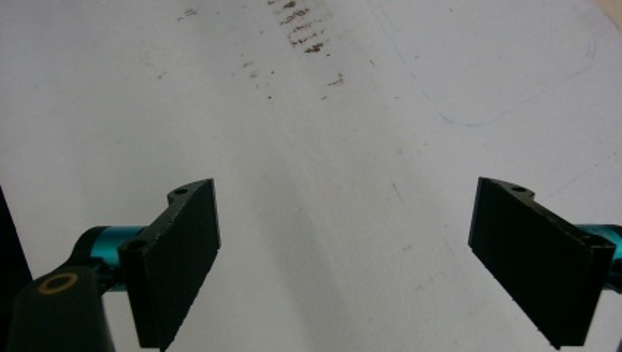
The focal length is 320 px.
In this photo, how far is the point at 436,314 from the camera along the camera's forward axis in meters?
0.214

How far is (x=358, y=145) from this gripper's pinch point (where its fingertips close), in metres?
0.133

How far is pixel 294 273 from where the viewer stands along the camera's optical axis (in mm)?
213

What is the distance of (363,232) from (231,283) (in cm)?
9.5

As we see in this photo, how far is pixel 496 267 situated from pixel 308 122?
173 millimetres

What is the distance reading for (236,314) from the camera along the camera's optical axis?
203 mm

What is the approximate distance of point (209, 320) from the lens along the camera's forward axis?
0.659 ft

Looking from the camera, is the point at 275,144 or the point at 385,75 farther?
the point at 385,75

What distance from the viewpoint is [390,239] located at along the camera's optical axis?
22.4 centimetres

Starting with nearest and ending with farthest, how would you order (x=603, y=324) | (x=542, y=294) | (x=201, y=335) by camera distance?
(x=542, y=294) < (x=201, y=335) < (x=603, y=324)

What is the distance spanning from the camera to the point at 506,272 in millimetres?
86

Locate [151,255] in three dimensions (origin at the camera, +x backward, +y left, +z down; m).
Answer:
(-0.064, 0.032, 0.016)

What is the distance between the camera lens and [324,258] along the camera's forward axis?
0.711 feet

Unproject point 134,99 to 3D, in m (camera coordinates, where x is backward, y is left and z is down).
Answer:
(-0.232, 0.129, -0.056)

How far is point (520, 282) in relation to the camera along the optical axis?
3.18 inches

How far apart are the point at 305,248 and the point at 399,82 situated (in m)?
0.150

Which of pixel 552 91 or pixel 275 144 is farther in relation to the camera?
pixel 552 91

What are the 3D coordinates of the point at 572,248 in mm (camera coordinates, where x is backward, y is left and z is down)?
(-66, -55, 15)

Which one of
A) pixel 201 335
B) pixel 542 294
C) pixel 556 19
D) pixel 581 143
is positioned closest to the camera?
pixel 542 294

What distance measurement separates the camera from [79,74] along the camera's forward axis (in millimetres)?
233

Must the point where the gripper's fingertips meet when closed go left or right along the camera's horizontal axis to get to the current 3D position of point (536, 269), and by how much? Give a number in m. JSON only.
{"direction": "right", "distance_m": 0.045}

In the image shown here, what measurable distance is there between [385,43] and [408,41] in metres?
0.021

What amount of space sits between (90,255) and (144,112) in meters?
0.185

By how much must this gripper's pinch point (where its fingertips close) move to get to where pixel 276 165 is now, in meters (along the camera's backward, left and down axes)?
(-0.117, 0.033, -0.014)

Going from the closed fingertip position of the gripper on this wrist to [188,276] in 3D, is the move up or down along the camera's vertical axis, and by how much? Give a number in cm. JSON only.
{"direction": "down", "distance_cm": 1.9}

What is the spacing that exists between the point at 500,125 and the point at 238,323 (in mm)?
246

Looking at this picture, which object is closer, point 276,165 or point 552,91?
point 276,165
